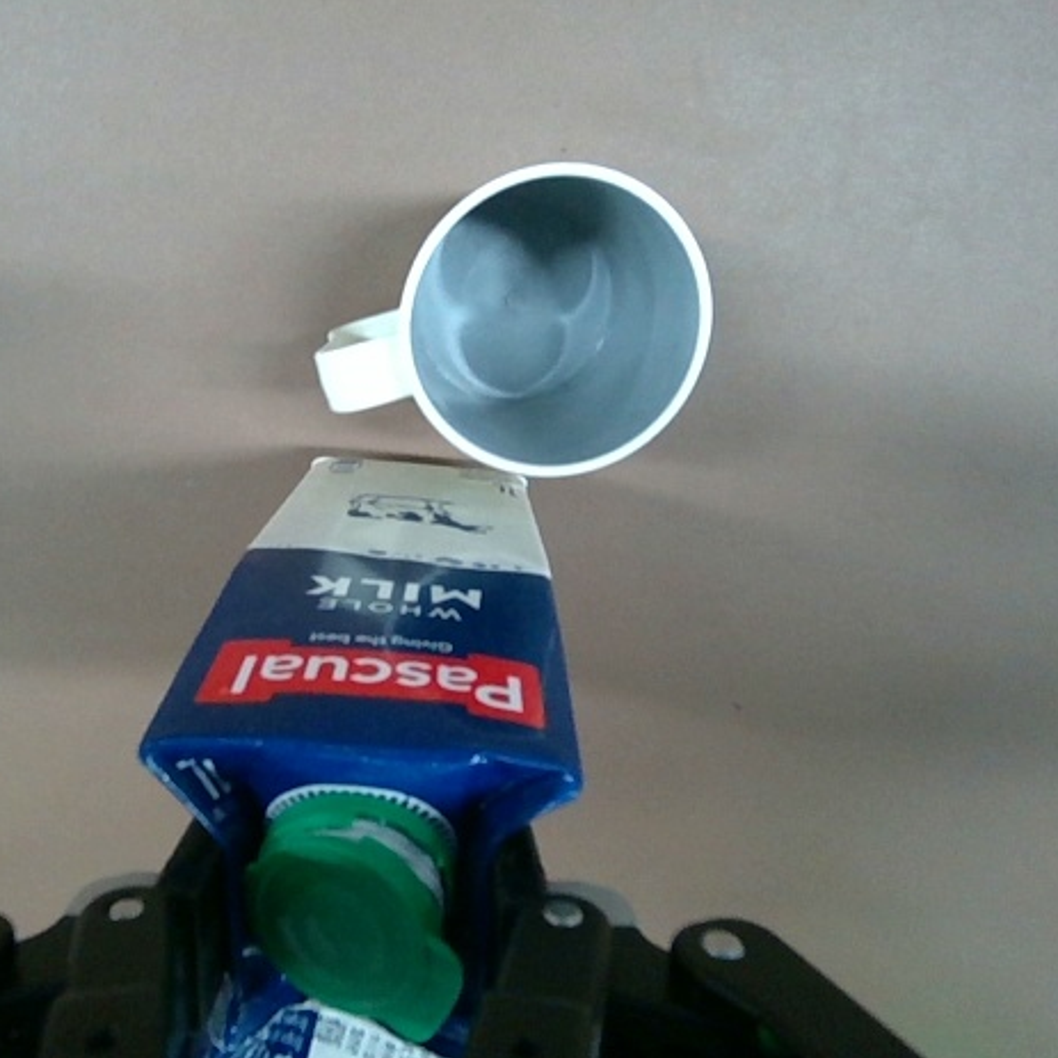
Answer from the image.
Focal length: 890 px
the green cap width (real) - 2.9 cm.
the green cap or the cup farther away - The cup.
